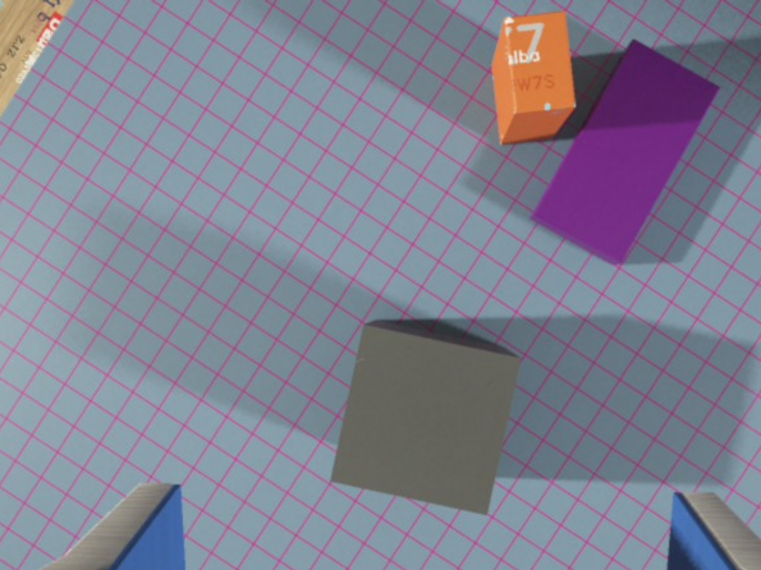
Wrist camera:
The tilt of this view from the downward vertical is 4 degrees.
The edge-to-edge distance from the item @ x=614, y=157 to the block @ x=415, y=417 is 0.054 metres.
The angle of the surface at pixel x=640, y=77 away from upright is 90 degrees.
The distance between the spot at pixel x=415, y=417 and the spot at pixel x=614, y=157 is 0.135 metres.
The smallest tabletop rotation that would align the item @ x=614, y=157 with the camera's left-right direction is 61 degrees.
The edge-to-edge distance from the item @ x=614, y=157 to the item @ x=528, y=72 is 0.009 metres.
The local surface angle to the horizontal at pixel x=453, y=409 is 0 degrees.
